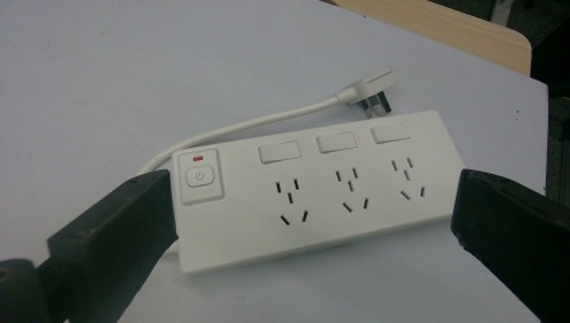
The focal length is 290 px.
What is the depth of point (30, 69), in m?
0.262
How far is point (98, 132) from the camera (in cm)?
24.0
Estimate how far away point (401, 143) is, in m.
0.225
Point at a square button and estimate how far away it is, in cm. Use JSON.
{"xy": [200, 176], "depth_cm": 20.1}
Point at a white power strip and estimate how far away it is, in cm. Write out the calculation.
Location: (316, 189)
Endpoints: (307, 130), (326, 244)
Apparent size = sqrt((326 - 307)^2 + (244 - 130)^2) = 116 px
Actual size ≈ 8.5 cm
Distance = focal length * actual size / apparent size = 290 * 8.5 / 116 = 21.2 cm
